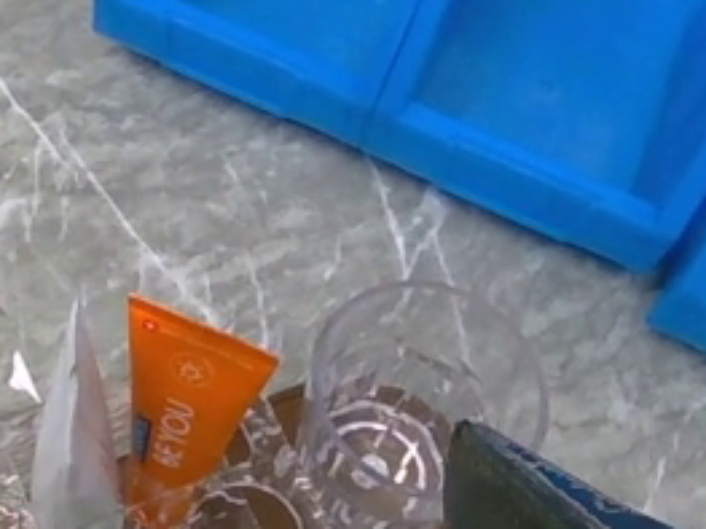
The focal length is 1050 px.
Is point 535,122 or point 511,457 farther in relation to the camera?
point 535,122

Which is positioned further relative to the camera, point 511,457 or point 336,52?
point 336,52

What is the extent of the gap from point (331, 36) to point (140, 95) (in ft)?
0.385

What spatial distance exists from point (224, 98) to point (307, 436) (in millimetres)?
215

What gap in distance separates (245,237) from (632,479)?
21.3cm

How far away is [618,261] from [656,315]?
0.034 meters

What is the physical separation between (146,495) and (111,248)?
0.184 meters

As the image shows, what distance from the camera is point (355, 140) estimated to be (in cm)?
53.8

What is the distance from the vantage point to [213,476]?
0.343 meters

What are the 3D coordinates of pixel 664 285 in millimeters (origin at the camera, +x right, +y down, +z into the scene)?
(142, 11, 519)

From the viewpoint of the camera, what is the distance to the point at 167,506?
334 mm

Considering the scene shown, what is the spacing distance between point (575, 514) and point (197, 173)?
1.468 ft

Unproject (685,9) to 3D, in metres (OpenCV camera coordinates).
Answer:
(0.192, -0.149, 0.665)

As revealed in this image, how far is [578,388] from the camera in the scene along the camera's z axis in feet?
1.714

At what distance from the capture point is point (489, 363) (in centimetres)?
51.7

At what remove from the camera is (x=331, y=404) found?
0.448 m

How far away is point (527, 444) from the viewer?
0.498 meters

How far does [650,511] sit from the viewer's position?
497 mm

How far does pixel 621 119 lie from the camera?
618mm

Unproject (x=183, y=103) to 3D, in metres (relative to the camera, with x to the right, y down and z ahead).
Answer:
(-0.091, -0.086, 0.560)
